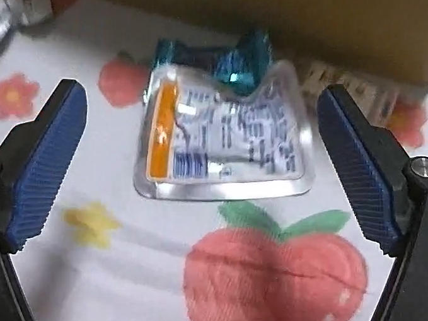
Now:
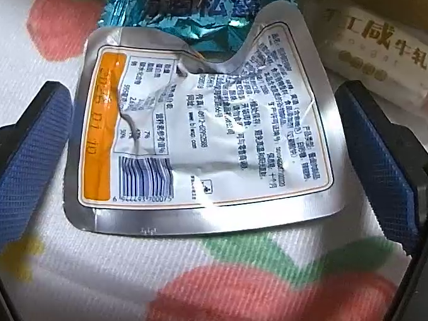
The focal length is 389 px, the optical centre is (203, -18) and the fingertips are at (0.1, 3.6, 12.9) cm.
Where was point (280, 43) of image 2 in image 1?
[279, 86]
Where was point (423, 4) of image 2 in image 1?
[364, 55]
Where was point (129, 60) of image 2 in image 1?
[182, 89]
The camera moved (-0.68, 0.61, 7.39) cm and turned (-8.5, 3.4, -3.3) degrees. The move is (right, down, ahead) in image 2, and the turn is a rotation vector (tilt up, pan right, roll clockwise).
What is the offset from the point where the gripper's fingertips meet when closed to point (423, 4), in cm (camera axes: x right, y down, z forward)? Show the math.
In image 1: (364, 55)
Lens distortion: too large to triangulate
Estimated depth ≈ 12.0 cm
Right of the camera ≈ 7.7 cm
Down from the camera ≈ 0.8 cm
From the fingertips = (right, down, depth) − fingertips = (7.7, 0.8, 12.0) − (0.1, 3.6, 12.9) = (7.6, -2.8, -0.9) cm
Between the fingers? no
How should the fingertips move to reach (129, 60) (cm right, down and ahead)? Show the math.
In image 1: (182, 89)
Lens distortion: too large to triangulate
Estimated depth ≈ 11.8 cm
Right of the camera = (x − centre x) × depth ÷ focal length = (129 − 203) × 11.8 ÷ 389 = -2.2 cm
Down from the camera = (y − centre y) × depth ÷ focal length = (60 − (-18)) × 11.8 ÷ 389 = 2.4 cm
From the fingertips = (right, down, depth) − fingertips = (-2.2, 2.4, 11.8) − (0.1, 3.6, 12.9) = (-2.3, -1.2, -1.1) cm
Between the fingers? maybe
